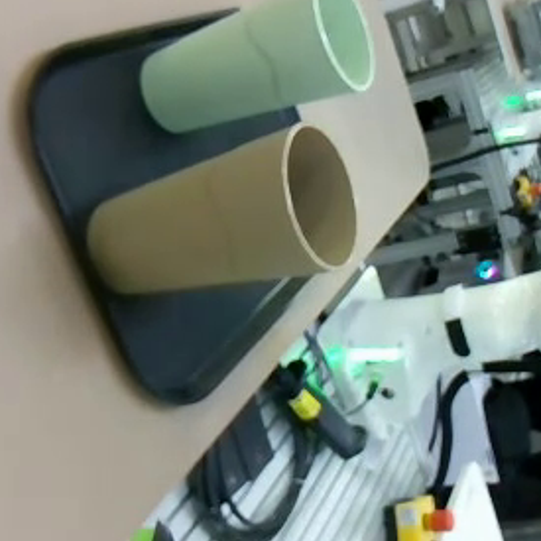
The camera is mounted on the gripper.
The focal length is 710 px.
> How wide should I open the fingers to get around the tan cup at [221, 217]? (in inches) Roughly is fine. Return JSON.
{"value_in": 3}
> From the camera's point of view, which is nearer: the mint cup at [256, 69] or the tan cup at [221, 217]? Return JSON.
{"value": "tan cup"}
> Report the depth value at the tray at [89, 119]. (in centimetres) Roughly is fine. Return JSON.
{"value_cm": 43}
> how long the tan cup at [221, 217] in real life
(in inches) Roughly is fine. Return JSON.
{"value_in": 7}
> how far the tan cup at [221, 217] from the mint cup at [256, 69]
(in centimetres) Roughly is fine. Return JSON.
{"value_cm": 13}
